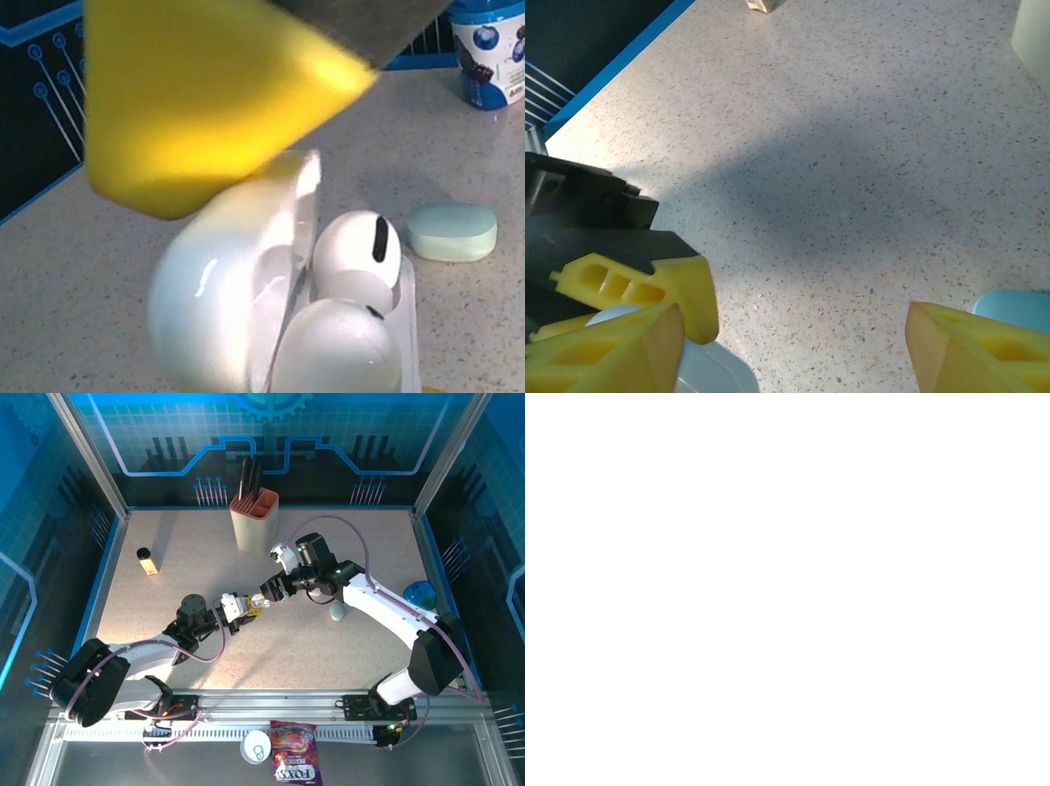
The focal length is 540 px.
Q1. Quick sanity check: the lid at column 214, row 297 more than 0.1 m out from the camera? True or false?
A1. False

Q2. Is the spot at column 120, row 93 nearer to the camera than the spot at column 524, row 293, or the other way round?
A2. The spot at column 120, row 93

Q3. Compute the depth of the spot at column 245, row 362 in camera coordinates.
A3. About 0.06 m

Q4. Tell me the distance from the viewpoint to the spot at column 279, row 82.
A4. About 0.06 m

